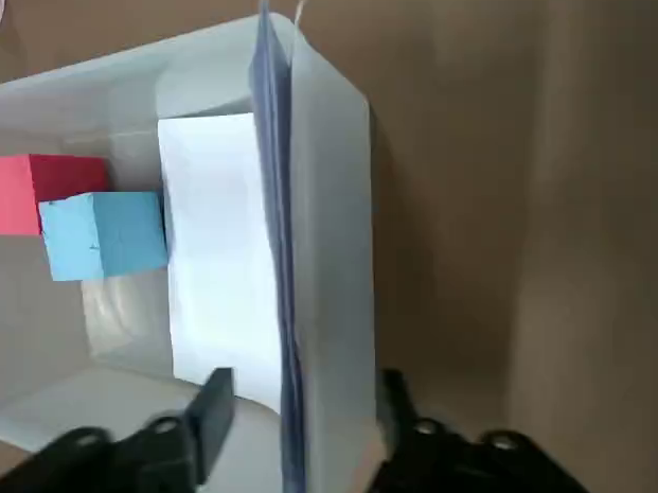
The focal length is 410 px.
Please identify which of the spot at <167, 355> and the spot at <210, 41> is nearest the camera.
Answer:
the spot at <210, 41>
From where this photo was taken, how far away is the spot at <40, 214> (cm)?
Answer:
30.8 cm
How far is the spot at <410, 279> from where the picture was taken (cm)?
Answer:
25.3 cm
I need to know if the spot at <608, 77> is closer than 14 cm to the camera. Yes or no?
Answer:
no
How far is the spot at <608, 77> away from the spot at <539, 139> (cm)?
Answer:
3.9 cm
